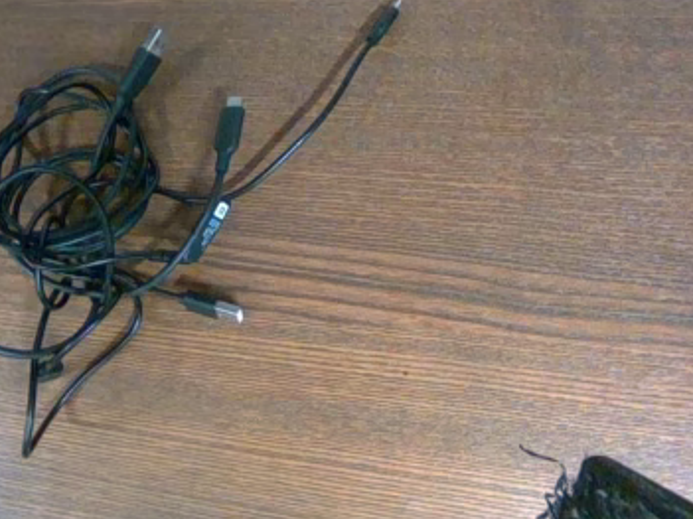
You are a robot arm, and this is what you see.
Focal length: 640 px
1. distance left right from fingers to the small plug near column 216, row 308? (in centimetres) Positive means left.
+2.8
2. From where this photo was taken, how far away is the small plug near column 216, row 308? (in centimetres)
32.1
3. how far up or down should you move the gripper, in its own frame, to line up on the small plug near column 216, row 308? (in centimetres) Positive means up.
-8.9
